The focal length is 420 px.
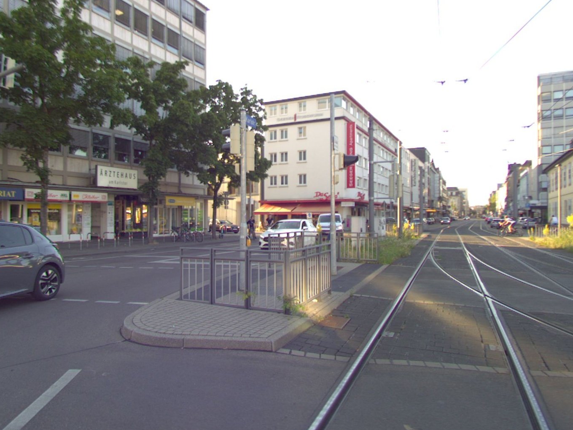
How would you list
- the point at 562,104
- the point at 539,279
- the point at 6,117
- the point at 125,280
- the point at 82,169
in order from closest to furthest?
the point at 125,280 → the point at 539,279 → the point at 6,117 → the point at 82,169 → the point at 562,104

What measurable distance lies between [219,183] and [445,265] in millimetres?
21842

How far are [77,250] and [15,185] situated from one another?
14.4 metres

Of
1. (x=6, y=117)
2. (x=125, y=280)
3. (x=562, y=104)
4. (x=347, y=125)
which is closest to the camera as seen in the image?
(x=125, y=280)

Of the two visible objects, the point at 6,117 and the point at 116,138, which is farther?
the point at 116,138

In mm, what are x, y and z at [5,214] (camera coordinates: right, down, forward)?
(-14456, -3, 20254)

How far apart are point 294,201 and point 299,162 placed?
4642 millimetres

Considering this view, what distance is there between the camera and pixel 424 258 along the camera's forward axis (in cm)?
1718

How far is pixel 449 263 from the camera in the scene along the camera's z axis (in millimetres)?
15282

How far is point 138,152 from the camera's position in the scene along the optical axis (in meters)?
28.9

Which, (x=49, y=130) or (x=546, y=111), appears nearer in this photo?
(x=49, y=130)

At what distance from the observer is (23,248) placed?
22.1 ft

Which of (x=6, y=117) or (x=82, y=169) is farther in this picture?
(x=82, y=169)

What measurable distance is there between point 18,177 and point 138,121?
720 cm

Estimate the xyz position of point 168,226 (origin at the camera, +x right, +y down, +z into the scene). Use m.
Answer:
(-9.38, 0.91, 32.56)

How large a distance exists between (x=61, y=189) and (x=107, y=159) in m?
5.93

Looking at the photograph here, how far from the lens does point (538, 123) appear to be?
84925 mm

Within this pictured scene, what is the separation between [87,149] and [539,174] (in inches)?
3325

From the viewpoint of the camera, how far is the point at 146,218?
29.8 metres

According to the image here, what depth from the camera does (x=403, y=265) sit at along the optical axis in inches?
575

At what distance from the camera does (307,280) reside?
10.4m

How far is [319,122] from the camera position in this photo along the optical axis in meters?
50.5

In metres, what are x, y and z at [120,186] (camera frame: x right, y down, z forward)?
(-10.39, -1.74, 25.38)
